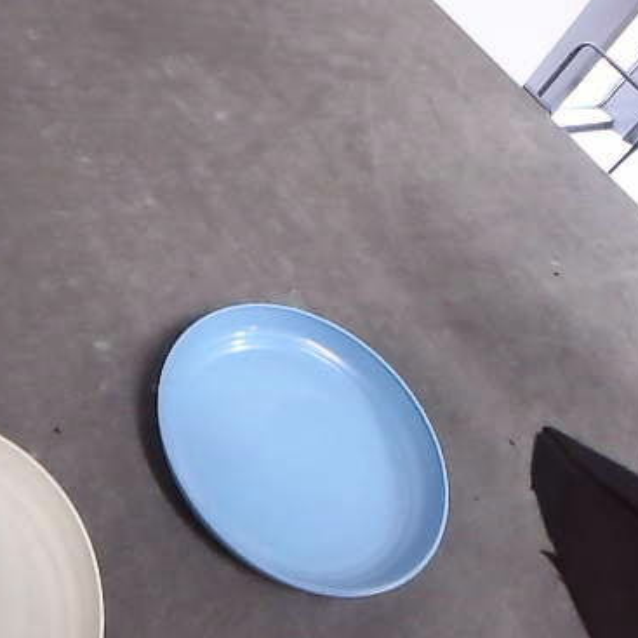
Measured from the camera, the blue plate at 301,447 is 49.7 centimeters away.
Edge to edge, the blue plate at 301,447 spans 19.7 centimeters.
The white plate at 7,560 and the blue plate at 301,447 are 19.0 centimeters apart.
